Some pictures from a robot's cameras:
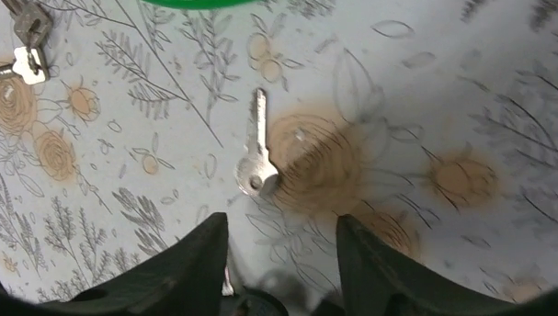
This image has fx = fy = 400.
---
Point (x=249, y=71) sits 16 cm from the camera.
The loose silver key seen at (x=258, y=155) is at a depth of 16 cm.
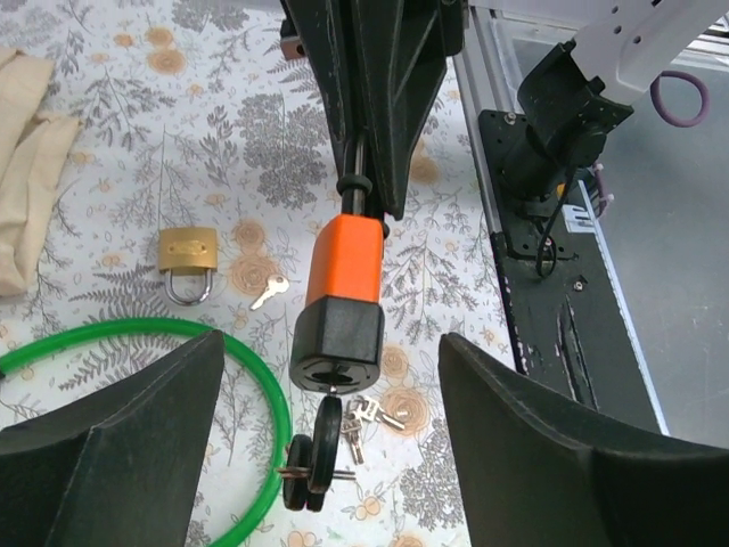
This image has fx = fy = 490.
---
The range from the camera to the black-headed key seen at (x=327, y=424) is 12 cm.
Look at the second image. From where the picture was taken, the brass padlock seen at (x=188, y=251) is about 41 cm away.
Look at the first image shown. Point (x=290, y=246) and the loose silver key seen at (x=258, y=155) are 4 cm apart.
